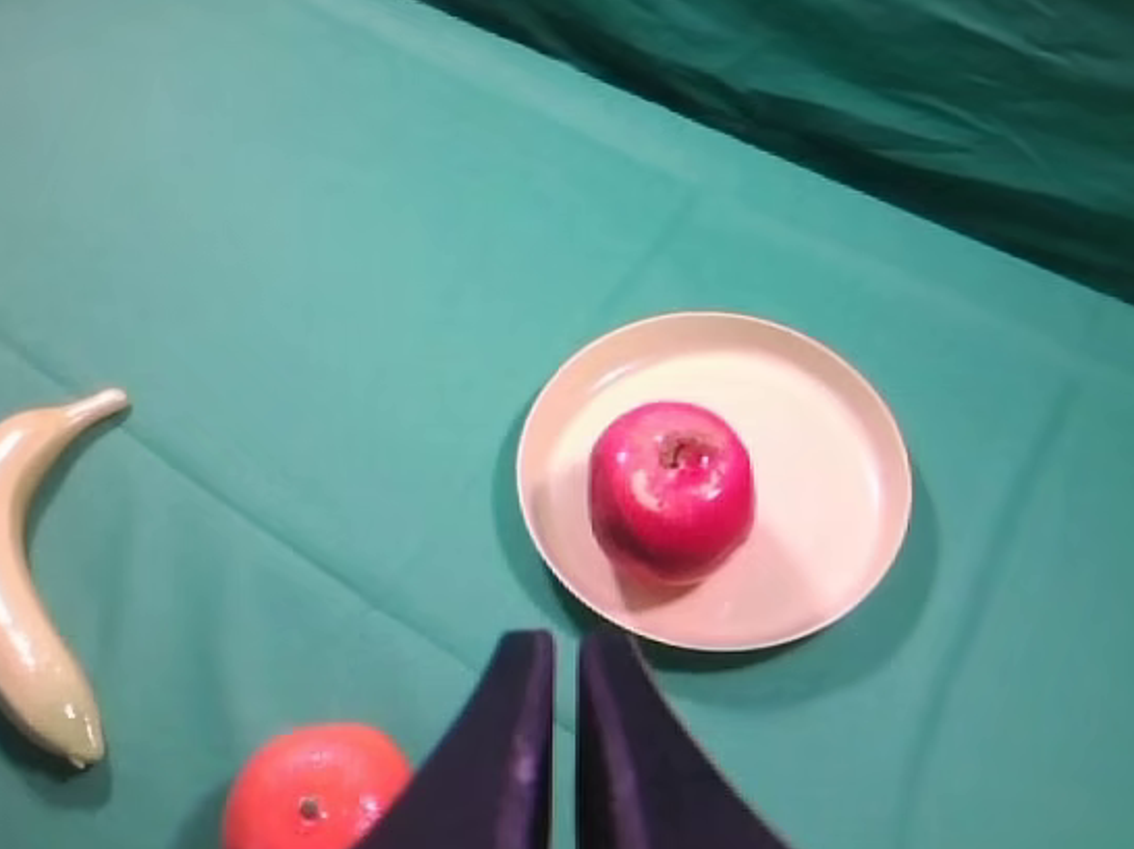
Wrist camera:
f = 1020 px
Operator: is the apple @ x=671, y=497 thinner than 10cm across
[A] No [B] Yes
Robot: [B] Yes
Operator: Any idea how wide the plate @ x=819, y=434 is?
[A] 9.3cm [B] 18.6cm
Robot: [B] 18.6cm
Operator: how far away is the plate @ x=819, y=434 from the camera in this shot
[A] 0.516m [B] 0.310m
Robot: [A] 0.516m
